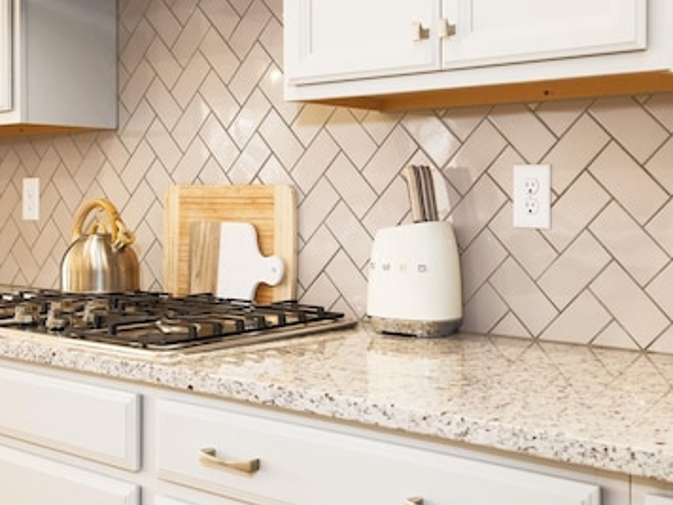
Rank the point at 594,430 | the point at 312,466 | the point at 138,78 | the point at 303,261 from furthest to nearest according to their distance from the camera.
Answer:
the point at 138,78
the point at 303,261
the point at 312,466
the point at 594,430

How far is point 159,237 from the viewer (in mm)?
2684

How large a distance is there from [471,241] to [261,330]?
48cm

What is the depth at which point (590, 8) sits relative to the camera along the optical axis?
4.81 ft

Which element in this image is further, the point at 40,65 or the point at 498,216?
the point at 40,65

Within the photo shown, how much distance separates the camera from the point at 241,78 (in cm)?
244

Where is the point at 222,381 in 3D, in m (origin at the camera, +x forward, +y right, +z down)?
(1.53, -0.18, 0.20)

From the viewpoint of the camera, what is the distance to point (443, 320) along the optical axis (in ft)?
6.22

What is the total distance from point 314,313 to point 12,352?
0.62m

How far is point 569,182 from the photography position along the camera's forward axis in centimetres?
185

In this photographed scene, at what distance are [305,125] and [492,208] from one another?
22.1 inches

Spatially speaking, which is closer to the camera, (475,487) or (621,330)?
(475,487)

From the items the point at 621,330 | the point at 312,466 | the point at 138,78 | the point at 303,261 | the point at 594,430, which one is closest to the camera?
the point at 594,430

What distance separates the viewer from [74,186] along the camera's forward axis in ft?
9.66

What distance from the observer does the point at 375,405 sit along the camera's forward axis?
134 cm

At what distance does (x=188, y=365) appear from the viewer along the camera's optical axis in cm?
163

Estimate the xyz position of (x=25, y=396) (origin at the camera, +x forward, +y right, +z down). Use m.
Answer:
(1.91, -0.61, 0.28)

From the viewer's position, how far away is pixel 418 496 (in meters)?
1.31

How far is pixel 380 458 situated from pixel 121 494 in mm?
596

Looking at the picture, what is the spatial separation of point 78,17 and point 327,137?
0.94 m

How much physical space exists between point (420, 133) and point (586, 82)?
1.73ft

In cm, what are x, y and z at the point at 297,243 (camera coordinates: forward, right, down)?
(233, -9, -2)
